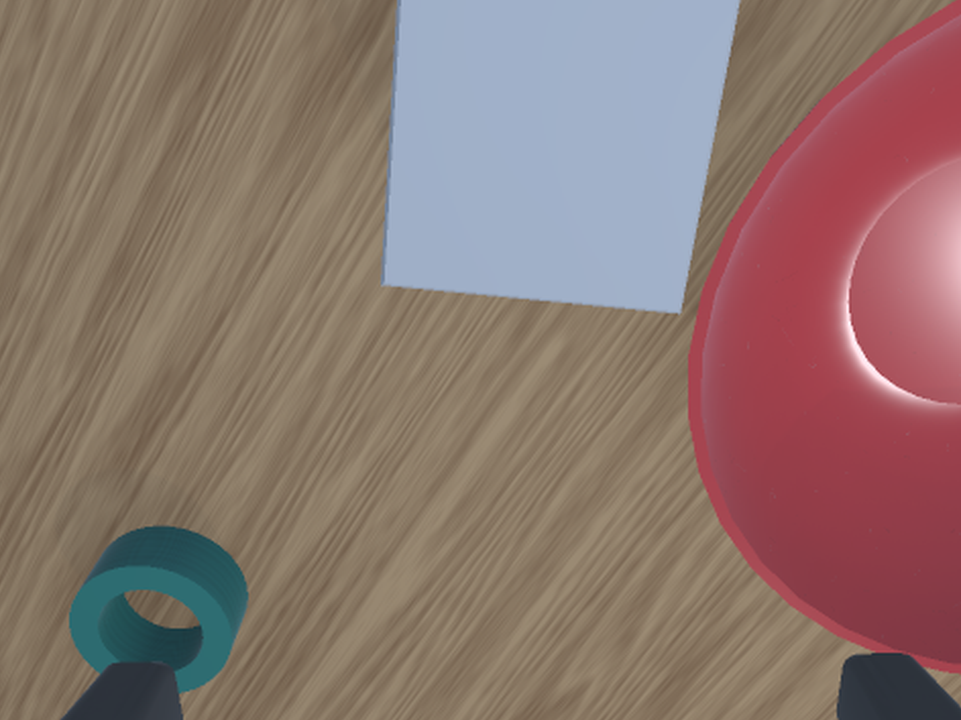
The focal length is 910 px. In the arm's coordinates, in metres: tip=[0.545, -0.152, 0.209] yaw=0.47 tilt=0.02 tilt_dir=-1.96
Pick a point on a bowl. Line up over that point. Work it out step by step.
Bowl: pixel (894, 348)
Spot straight below the gripper: (505, 236)
Error right in the picture ~ 0.107 m
Error up in the picture ~ -0.033 m
Picture right, in the arm's axes = (cos(yaw), sin(yaw)) = (cos(0.47), sin(0.47)) = (0.892, 0.453)
Picture up, in the arm's axes = (-sin(yaw), cos(yaw)) = (-0.453, 0.892)
Move = error right * picture right + error up * picture up = 0.107 * (0.892, 0.453) + (-0.033) * (-0.453, 0.892) = (0.110, 0.019) m
Goal = tip + move = (0.545, -0.152) + (0.110, 0.019) = (0.655, -0.133) m
Distance to move = sqrt(0.110**2 + 0.019**2) = 0.112 m
Lined up already (within 0.02 m)? 0.112 >= 0.02, so no
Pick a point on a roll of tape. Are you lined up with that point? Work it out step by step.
Roll of tape: pixel (172, 572)
Spot straight below the gripper: (505, 236)
Error right in the picture ~ -0.098 m
Error up in the picture ~ -0.096 m
Picture right, in the arm's axes = (cos(yaw), sin(yaw)) = (cos(0.47), sin(0.47)) = (0.892, 0.453)
Picture up, in the arm's axes = (-sin(yaw), cos(yaw)) = (-0.453, 0.892)
Move = error right * picture right + error up * picture up = -0.098 * (0.892, 0.453) + (-0.096) * (-0.453, 0.892) = (-0.044, -0.130) m
Goal = tip + move = (0.545, -0.152) + (-0.044, -0.130) = (0.501, -0.282) m
Distance to move = sqrt((-0.044)**2 + (-0.130)**2) = 0.137 m
Lined up (within 0.02 m)? 0.137 >= 0.02, so no
